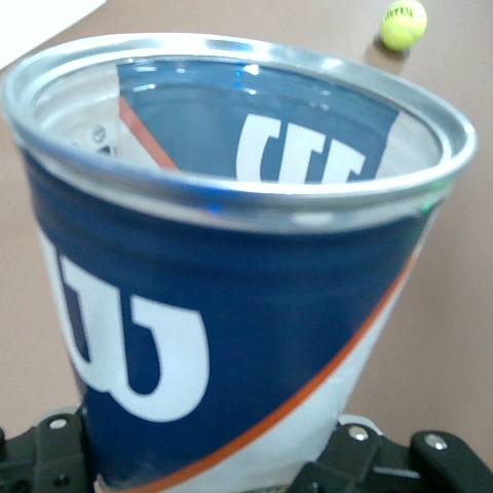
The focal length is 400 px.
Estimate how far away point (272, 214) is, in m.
0.064
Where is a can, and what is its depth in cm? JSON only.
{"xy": [230, 307], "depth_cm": 7.1}
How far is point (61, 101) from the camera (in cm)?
10.7
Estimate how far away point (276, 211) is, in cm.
6.3
